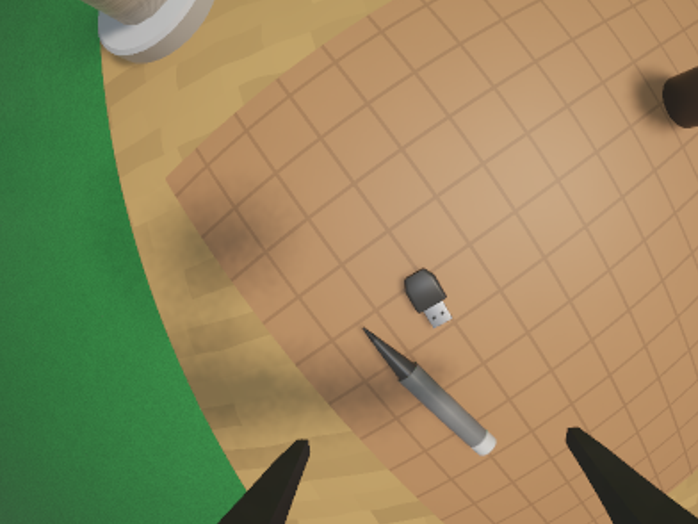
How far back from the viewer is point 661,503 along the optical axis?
0.062m

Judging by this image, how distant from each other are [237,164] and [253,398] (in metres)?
0.146

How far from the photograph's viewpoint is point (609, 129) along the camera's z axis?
0.180 meters

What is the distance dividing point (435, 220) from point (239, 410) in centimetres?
17.7

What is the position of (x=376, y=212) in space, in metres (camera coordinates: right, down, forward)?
(0.015, -0.027, 0.208)

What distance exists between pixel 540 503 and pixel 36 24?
1983 millimetres

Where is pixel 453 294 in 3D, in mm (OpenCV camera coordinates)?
(58, 18, 208)

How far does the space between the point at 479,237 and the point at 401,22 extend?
0.433 ft

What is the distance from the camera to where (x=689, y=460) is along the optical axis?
0.656 ft

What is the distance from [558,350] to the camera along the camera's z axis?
0.204 meters

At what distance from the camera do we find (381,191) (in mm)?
205

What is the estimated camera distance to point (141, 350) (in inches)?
42.79

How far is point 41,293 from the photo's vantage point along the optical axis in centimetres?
113.2

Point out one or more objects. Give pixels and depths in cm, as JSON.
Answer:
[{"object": "plug", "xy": [428, 296], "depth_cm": 20.3}, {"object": "marker", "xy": [435, 398], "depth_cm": 20.3}]

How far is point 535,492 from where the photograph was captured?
22.1 centimetres
